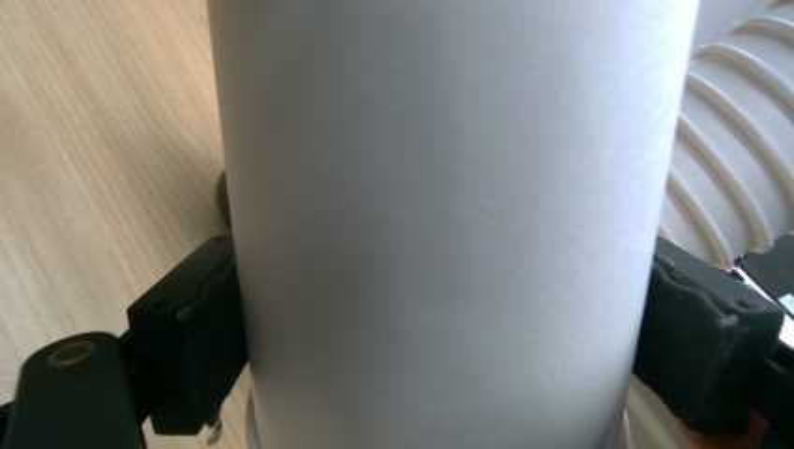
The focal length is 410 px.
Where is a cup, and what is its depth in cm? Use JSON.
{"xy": [450, 188], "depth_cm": 4.7}
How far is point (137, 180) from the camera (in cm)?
19.5
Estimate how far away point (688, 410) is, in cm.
6.8
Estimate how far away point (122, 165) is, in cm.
19.4
